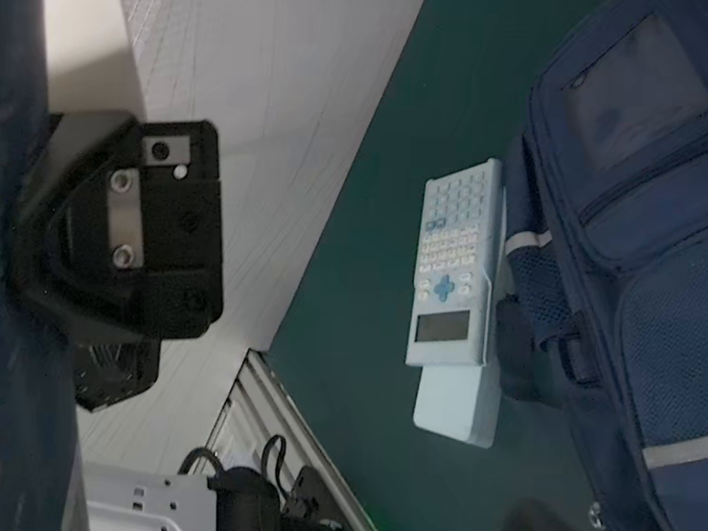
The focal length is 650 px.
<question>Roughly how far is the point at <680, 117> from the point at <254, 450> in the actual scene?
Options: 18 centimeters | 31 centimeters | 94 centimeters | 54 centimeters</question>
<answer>54 centimeters</answer>
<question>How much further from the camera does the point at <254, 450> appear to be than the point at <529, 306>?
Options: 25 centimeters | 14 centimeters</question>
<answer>25 centimeters</answer>
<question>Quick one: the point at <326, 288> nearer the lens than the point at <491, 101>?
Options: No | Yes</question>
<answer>No</answer>
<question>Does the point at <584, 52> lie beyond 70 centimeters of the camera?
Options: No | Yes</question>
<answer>No</answer>
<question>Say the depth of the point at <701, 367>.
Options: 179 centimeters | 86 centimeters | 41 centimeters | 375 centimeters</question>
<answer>41 centimeters</answer>
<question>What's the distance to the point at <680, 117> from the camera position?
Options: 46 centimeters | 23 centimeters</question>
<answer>46 centimeters</answer>
